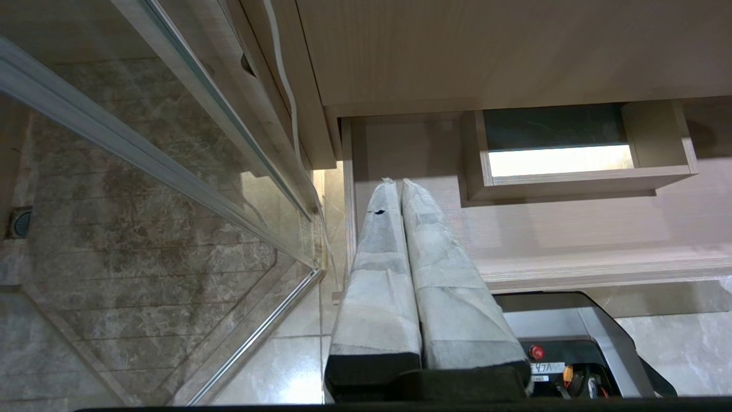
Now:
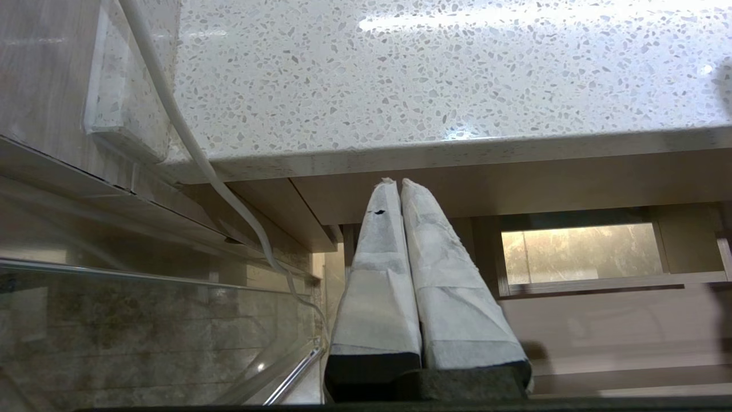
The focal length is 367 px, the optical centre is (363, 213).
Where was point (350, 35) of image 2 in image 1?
out of view
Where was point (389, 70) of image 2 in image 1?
out of view
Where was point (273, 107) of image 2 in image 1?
out of view
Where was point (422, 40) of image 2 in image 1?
out of view
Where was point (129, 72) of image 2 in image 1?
out of view
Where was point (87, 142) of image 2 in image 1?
out of view
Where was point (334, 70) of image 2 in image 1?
out of view
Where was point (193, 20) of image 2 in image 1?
out of view
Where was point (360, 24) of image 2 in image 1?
out of view
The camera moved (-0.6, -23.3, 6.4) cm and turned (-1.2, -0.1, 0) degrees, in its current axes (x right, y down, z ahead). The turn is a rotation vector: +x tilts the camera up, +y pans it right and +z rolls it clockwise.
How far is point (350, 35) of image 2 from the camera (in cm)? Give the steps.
Match in image 1: out of view, so can't triangulate
Depth ≈ 22.4 cm
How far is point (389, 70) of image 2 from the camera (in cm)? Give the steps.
Match in image 1: out of view, so can't triangulate
Depth ≈ 21.8 cm
